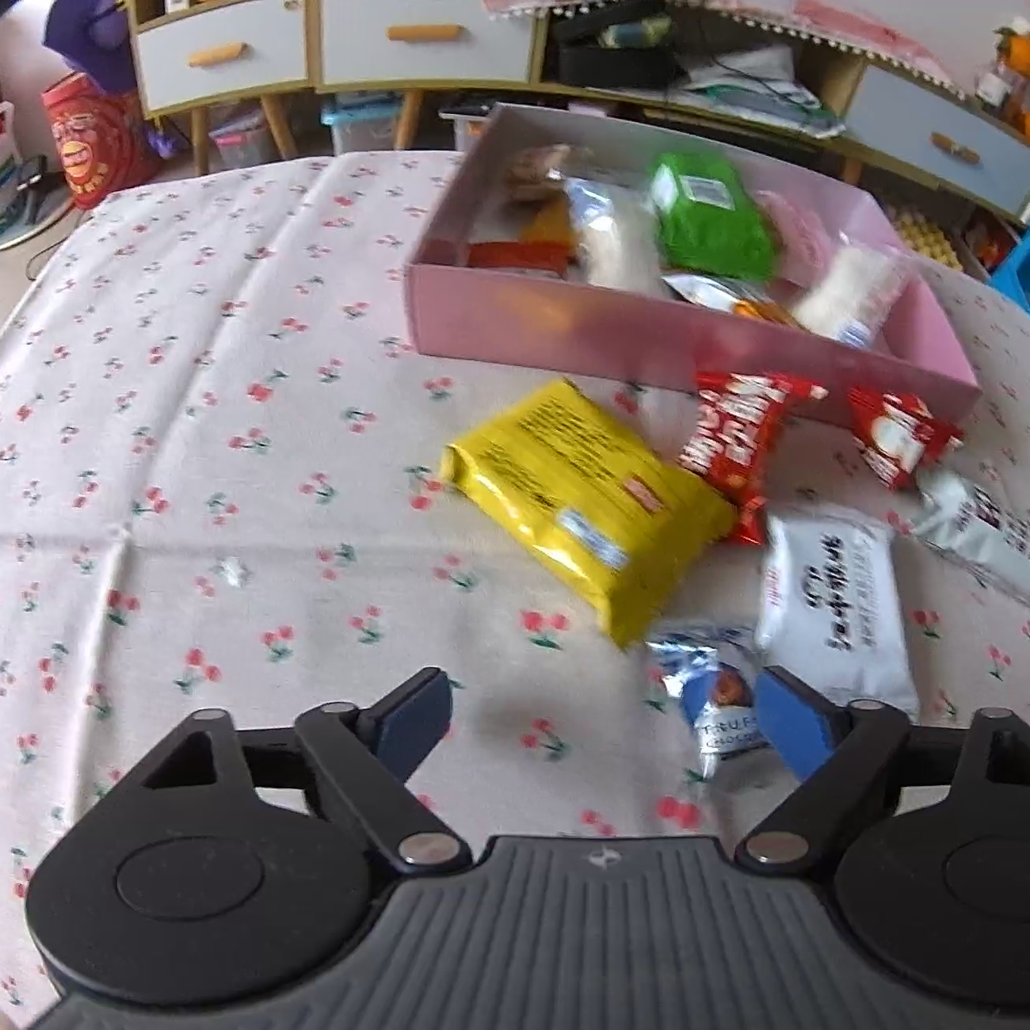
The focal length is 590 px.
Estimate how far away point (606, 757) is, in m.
0.162
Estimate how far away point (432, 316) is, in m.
0.208
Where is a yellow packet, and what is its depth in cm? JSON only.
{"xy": [608, 516], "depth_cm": 17.7}
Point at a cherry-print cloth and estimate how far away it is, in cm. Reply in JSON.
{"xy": [212, 427], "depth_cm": 19.5}
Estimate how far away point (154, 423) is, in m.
0.191
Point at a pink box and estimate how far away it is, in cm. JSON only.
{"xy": [463, 312], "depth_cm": 20.7}
